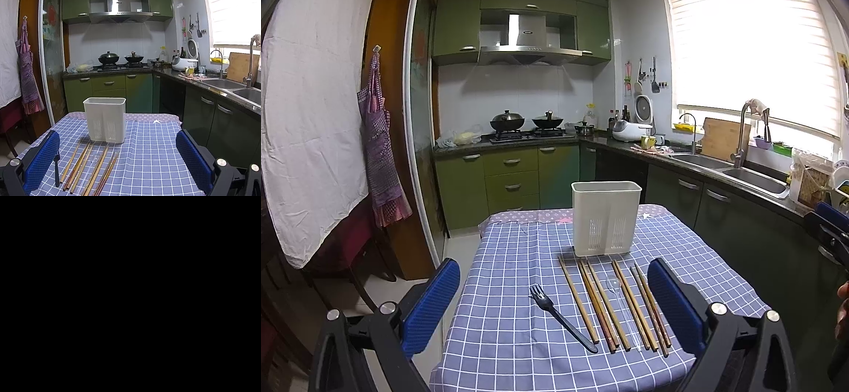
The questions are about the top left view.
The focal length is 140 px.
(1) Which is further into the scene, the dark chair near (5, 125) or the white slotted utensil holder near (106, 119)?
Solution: the dark chair
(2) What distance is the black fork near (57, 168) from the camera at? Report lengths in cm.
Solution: 37.2 cm
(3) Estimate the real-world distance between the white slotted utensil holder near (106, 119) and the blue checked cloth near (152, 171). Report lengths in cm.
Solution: 23.3 cm
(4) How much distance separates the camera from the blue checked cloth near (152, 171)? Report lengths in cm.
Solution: 35.3 cm
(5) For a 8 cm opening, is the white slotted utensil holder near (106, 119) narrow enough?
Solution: no
